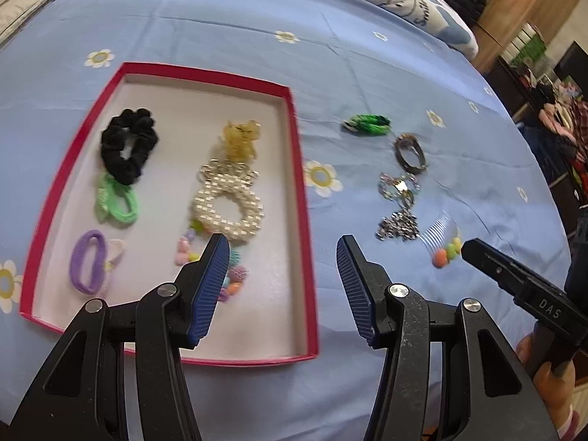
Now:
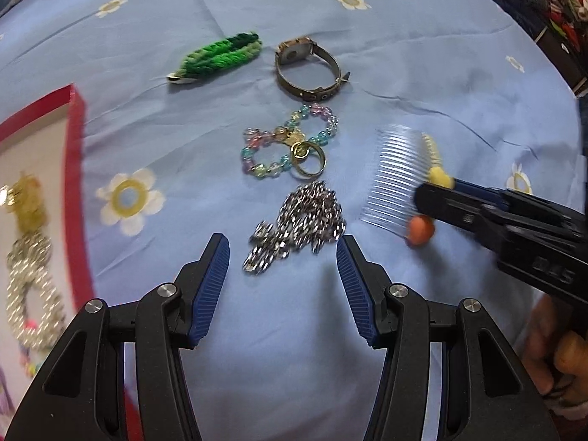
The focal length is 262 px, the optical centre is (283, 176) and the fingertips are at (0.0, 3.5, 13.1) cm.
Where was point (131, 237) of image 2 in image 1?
[322, 197]
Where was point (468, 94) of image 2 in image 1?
[484, 201]
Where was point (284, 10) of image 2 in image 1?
[400, 109]
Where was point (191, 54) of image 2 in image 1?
[358, 115]
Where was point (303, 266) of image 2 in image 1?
[399, 245]
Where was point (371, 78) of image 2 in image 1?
[437, 172]
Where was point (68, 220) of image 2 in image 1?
[296, 172]
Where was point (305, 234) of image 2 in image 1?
[401, 231]
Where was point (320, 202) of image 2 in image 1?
[408, 220]
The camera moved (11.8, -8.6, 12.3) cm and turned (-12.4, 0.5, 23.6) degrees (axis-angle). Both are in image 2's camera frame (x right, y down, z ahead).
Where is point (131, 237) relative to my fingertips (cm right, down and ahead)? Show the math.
In image 1: (322, 197)
Lens distortion: too large to triangulate
Estimated depth ≈ 13.3 cm
Right of the camera ≈ -8.9 cm
Down from the camera ≈ 3.6 cm
Offset = (right, down, depth) - fingertips = (-8.9, 3.6, 13.3) - (0.0, 3.5, 13.1) = (-8.9, 0.1, 0.2) cm
Between the fingers? no
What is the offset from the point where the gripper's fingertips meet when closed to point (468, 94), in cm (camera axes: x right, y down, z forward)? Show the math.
In image 1: (484, 201)
Lens distortion: too large to triangulate
Estimated depth ≈ 22.6 cm
Right of the camera ≈ 20.5 cm
Down from the camera ≈ -9.1 cm
Offset = (right, down, depth) - fingertips = (20.5, -9.1, 22.6) - (0.0, 3.5, 13.1) = (20.5, -12.6, 9.5) cm
Between the fingers? no
